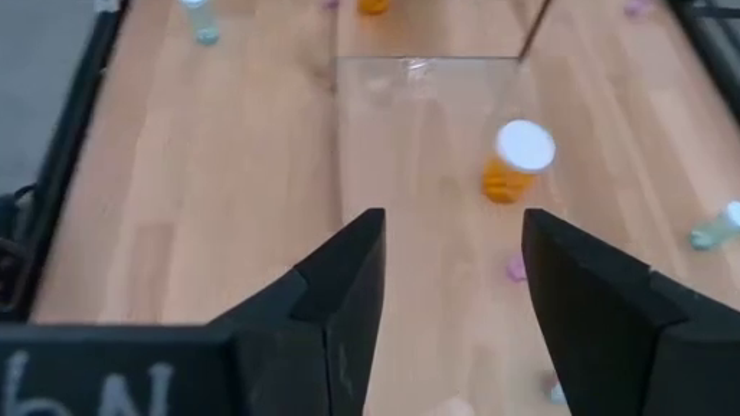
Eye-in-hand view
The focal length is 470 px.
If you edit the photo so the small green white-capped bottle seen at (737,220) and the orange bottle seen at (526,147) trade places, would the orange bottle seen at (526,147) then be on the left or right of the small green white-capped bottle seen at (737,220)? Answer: right
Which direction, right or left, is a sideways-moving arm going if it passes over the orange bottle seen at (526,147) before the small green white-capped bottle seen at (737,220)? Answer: right
